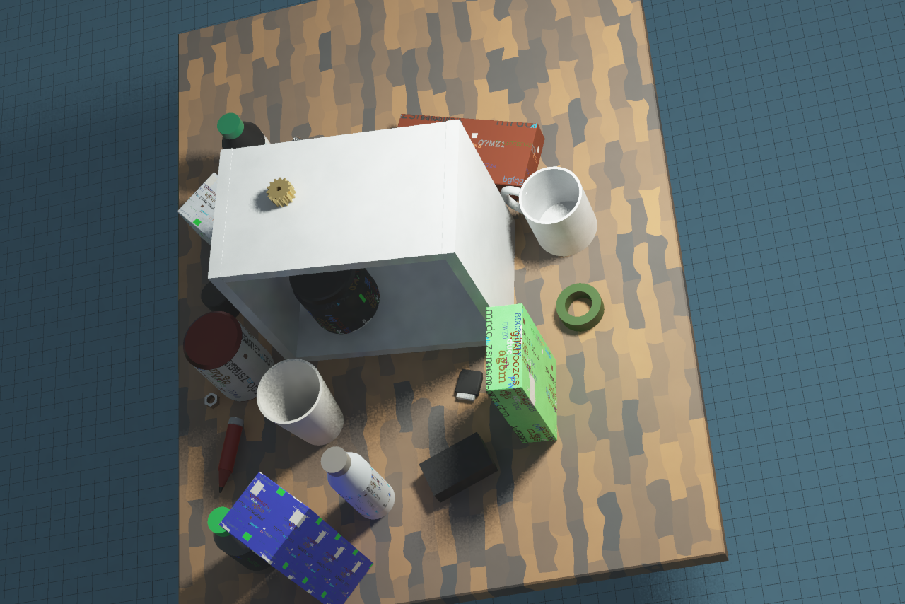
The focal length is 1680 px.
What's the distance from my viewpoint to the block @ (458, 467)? I'd say 1.88 metres.
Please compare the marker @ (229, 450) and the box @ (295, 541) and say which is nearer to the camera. Should be the box.
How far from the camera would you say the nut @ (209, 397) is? Depth: 2.04 metres.
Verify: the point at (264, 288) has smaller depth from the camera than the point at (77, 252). Yes.
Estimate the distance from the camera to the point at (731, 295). Estimated at 2.83 metres.
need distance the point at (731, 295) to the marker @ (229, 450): Around 1.14 metres.
